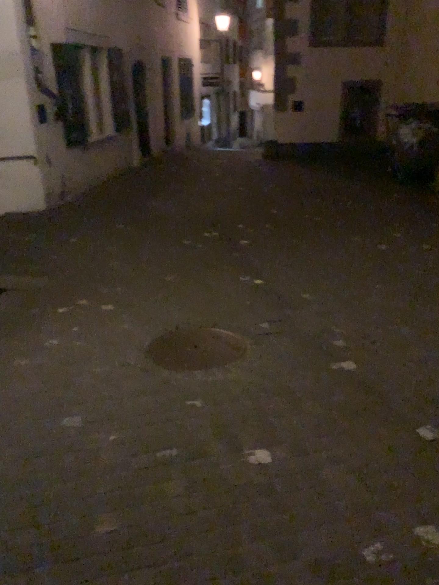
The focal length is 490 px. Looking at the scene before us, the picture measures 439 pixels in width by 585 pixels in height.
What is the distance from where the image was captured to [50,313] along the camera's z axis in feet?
14.0

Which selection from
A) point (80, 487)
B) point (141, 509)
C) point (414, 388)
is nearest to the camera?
point (141, 509)

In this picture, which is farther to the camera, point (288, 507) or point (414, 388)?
point (414, 388)

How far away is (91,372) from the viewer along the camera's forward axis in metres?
3.09

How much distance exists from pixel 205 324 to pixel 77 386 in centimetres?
122

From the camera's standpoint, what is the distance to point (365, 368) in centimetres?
304

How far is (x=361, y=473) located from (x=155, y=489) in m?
0.88

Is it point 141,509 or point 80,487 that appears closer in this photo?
point 141,509

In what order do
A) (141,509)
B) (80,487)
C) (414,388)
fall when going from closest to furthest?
(141,509) → (80,487) → (414,388)

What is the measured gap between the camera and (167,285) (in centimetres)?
477

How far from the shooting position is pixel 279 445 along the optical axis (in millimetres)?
2297

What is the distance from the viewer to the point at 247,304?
13.8 ft

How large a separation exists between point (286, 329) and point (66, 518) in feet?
7.15

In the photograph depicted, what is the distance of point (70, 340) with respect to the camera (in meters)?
3.63

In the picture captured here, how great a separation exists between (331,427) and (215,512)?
81cm

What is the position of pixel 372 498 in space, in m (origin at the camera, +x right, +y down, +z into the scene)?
(0.61, 0.84, 1.94)

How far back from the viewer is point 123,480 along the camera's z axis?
2072 mm

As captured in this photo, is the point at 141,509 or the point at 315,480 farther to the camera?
the point at 315,480

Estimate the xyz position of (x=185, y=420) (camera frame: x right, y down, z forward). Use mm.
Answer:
(-172, 695, 2520)

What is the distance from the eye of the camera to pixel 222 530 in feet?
5.87

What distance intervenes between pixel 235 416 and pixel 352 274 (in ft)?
8.56

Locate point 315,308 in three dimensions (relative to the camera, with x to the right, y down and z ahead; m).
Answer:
(0.80, 0.18, 4.01)

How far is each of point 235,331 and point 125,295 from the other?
137cm
